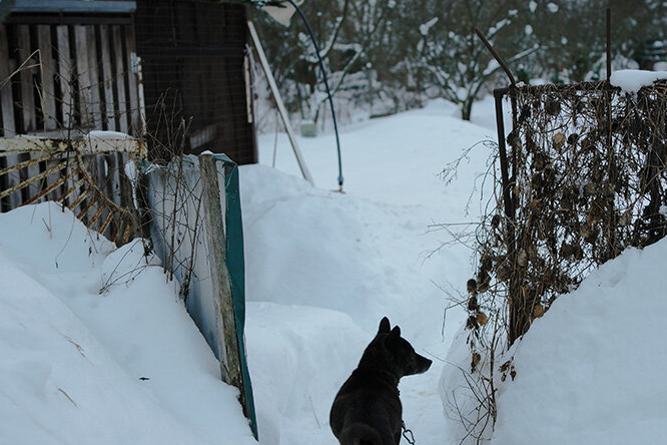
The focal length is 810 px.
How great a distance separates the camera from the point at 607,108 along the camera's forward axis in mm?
4394

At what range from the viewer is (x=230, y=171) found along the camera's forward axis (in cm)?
406

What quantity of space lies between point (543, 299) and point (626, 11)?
26518mm

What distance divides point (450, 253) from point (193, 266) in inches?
217

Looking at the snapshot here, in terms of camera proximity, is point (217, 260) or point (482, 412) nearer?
point (217, 260)

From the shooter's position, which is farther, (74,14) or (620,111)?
(74,14)

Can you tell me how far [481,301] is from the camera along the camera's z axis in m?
5.10

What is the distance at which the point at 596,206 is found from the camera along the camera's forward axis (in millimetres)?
4470

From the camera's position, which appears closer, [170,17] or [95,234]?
[95,234]

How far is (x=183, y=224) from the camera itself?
4.74 m

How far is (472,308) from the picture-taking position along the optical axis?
4.88m

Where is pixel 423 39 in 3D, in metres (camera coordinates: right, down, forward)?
(2.68, -5.44, 24.11)

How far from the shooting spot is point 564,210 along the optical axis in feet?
15.0

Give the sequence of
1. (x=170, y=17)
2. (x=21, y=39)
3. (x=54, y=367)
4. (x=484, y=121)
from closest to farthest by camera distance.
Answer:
1. (x=54, y=367)
2. (x=21, y=39)
3. (x=170, y=17)
4. (x=484, y=121)

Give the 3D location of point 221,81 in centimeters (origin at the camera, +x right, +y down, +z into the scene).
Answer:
(-138, -176, 1029)

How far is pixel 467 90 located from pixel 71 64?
16993 mm

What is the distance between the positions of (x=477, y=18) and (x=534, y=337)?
21.2 meters

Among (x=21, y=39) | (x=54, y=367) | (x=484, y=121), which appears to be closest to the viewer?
(x=54, y=367)

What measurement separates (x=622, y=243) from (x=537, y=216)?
501 millimetres

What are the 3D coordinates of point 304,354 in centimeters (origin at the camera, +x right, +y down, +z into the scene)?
(-23, 108, 667)

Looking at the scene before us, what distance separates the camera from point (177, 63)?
9.47 metres

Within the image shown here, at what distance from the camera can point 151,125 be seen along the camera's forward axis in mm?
8724

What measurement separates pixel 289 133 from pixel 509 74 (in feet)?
21.5
